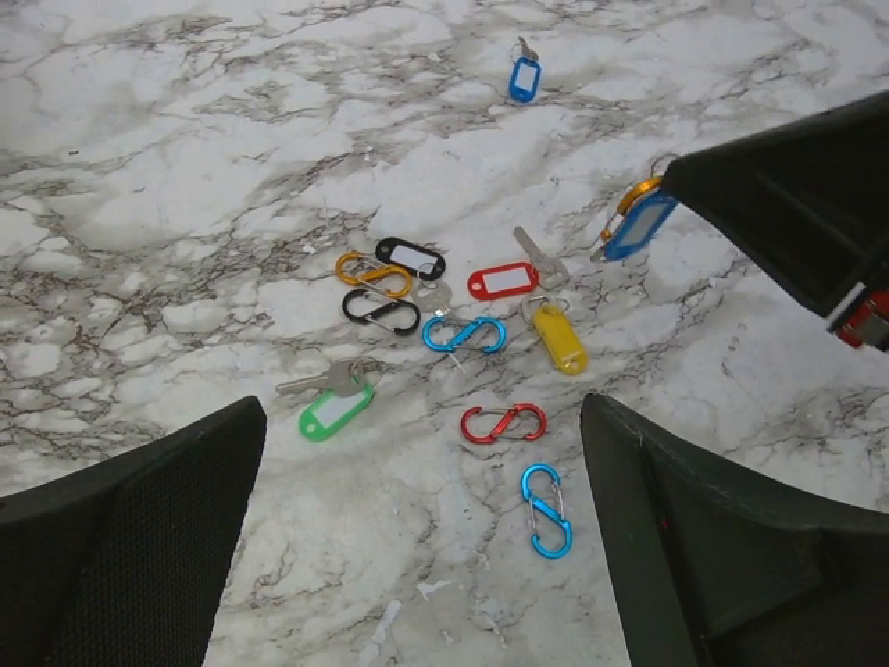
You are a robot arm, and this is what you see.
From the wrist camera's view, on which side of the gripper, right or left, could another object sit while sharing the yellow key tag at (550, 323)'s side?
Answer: Right
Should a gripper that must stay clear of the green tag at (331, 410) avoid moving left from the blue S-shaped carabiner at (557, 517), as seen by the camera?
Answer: Yes
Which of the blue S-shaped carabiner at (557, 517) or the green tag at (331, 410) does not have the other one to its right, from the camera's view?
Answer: The blue S-shaped carabiner
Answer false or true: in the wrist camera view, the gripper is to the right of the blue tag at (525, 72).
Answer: False
